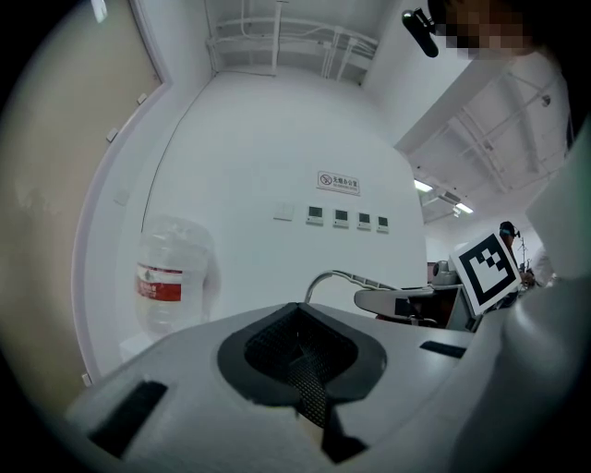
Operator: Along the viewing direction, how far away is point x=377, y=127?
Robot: 91.7cm
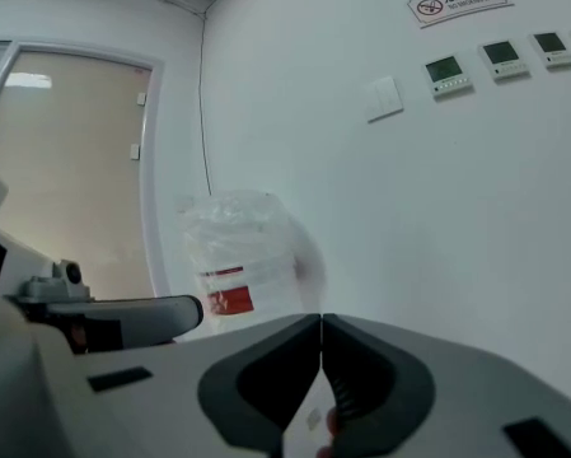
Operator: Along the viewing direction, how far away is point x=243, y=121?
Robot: 69.4cm
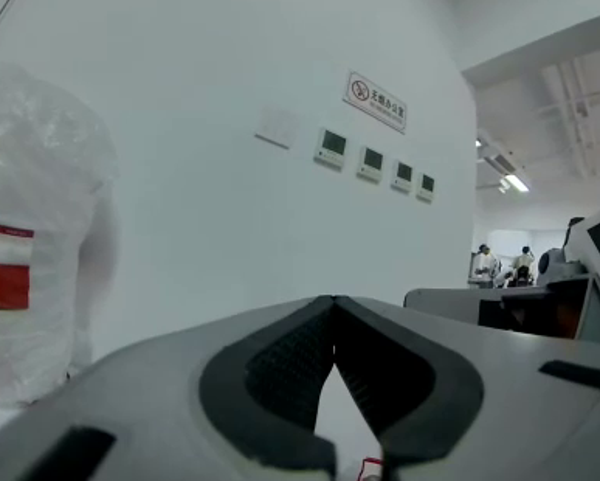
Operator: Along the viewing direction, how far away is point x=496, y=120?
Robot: 246.5cm
